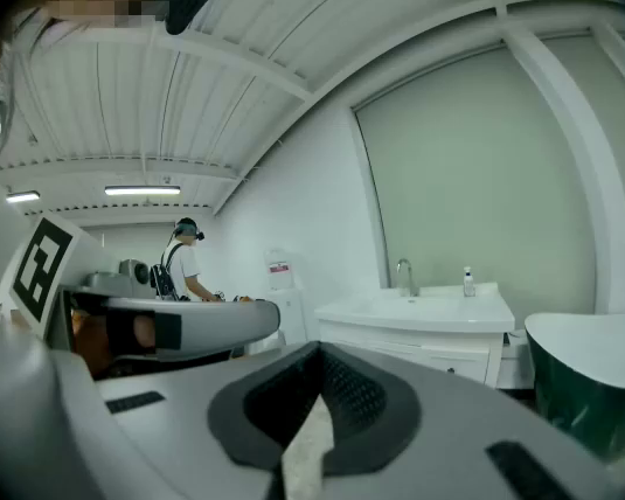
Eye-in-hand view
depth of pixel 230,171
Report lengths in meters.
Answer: 2.706m.
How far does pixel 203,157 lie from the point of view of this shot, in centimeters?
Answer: 227.5cm.
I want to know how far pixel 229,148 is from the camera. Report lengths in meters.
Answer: 2.243m.
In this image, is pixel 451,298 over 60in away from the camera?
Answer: Nope.
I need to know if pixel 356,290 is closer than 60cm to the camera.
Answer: Nope.
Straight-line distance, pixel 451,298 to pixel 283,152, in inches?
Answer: 88.9in.
